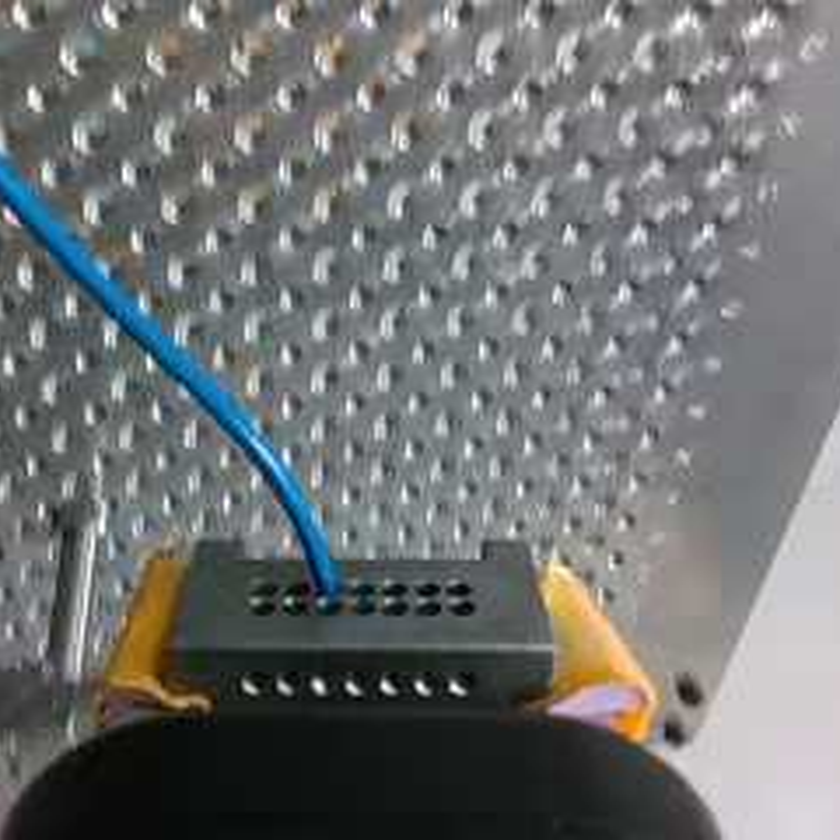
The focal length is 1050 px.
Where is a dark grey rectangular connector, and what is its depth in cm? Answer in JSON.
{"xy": [432, 638], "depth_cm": 11.3}
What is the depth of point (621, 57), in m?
0.27
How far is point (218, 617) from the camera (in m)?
0.12
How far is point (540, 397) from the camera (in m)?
0.34
